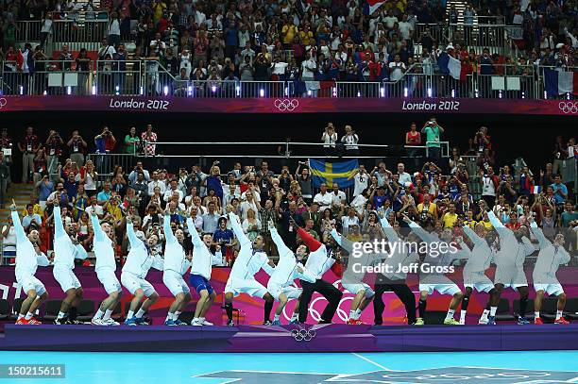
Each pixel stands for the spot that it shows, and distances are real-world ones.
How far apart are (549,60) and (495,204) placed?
6675mm

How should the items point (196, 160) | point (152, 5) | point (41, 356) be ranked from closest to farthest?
1. point (41, 356)
2. point (196, 160)
3. point (152, 5)

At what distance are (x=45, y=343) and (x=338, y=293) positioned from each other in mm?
5583

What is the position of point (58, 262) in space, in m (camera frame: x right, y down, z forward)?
(-4.49, 1.38, 18.45)

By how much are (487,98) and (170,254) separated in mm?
13975

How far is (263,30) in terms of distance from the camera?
30.6m

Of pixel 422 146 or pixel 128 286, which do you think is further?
pixel 422 146

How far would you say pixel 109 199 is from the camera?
2303 centimetres

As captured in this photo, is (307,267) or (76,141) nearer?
(307,267)

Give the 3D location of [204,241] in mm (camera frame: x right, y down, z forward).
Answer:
(-1739, 1010, 19500)

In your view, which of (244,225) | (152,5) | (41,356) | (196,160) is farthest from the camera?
(152,5)

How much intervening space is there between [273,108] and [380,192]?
6.13 meters

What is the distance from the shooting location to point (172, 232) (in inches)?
740

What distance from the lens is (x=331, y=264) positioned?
18828 millimetres

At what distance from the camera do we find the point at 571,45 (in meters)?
30.8

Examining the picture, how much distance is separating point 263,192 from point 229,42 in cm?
707

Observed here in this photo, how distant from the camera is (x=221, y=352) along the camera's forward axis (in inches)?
698

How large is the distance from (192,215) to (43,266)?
12.2 feet

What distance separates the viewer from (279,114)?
100.0 ft

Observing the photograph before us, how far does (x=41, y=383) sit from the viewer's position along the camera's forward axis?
13.8 meters

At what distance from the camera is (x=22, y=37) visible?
31.6 meters

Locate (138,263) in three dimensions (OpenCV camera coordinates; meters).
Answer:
(-2.94, 1.40, 18.52)

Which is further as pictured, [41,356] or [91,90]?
[91,90]
